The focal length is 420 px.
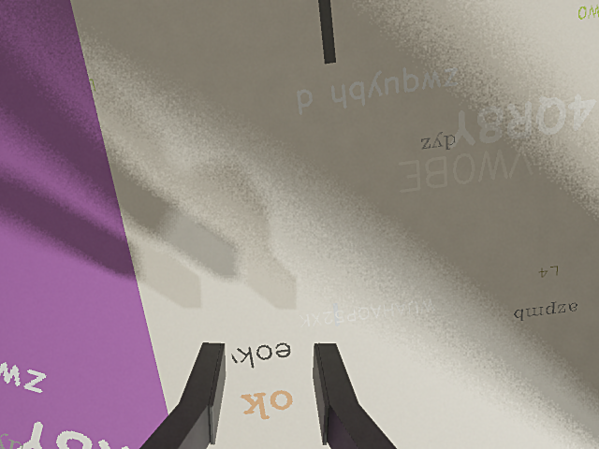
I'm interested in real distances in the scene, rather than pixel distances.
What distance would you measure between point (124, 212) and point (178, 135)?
0.123 feet

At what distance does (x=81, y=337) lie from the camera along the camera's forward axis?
0.567 ft

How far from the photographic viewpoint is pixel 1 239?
16.0cm

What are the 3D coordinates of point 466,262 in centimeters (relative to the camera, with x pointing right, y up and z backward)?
(6.7, -1.5, -17.4)

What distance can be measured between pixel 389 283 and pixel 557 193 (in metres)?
0.073

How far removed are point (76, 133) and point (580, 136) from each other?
18.9 centimetres

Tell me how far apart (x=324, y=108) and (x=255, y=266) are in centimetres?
6.7

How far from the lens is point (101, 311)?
0.170 m

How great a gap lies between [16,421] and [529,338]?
0.752 ft

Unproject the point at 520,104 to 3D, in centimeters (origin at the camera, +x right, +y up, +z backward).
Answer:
(8.1, 4.4, -15.9)

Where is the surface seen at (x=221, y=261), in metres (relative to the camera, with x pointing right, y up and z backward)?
(-0.032, -0.015, -0.168)

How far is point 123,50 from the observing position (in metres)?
0.145

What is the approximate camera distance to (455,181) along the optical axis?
0.165m

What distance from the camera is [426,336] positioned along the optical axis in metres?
0.182

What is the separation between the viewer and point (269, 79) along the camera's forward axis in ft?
0.496

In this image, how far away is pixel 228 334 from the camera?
176 mm

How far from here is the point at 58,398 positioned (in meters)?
0.180
